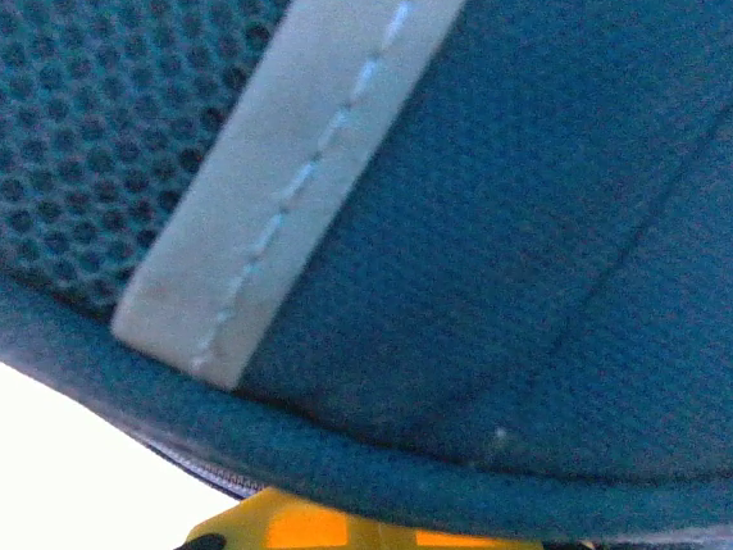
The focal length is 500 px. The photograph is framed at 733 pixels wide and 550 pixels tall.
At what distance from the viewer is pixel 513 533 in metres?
0.059

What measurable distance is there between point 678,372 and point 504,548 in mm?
32

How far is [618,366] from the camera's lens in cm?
6.4

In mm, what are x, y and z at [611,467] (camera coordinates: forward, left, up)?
(64, -32, -25)

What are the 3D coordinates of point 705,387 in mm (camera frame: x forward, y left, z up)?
(63, -44, -15)

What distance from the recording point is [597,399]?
0.214 ft

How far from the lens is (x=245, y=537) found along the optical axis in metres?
0.062

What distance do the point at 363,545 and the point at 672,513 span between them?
0.131 feet

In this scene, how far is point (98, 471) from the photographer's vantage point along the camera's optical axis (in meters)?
0.164

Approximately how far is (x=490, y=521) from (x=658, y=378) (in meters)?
0.029

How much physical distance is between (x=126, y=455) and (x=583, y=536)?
0.494 ft

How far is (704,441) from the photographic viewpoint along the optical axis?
0.064 meters

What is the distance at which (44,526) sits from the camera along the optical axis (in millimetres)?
167

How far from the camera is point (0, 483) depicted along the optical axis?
170mm

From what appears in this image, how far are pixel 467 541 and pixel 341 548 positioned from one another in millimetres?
15

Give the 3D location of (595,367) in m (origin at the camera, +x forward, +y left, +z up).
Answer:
(0.065, -0.030, -0.012)

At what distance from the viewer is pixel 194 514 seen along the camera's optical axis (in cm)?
15.9
